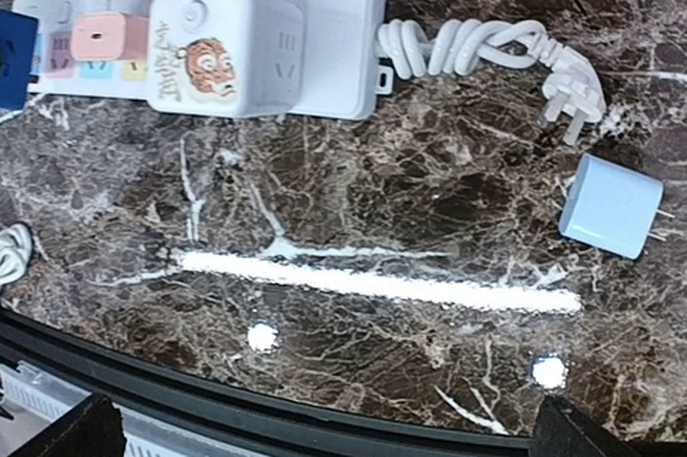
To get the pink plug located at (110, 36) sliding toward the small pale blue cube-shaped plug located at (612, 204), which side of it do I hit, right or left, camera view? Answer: left
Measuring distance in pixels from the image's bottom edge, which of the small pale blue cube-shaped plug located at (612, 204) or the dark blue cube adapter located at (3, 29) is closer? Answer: the small pale blue cube-shaped plug
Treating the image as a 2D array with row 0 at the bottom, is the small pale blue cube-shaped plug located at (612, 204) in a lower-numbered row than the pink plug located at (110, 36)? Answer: yes
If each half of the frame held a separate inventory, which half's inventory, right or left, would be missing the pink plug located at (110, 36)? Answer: right
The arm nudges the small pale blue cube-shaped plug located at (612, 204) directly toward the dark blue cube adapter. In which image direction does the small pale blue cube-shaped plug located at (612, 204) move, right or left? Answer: left
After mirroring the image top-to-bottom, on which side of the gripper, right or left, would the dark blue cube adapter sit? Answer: left
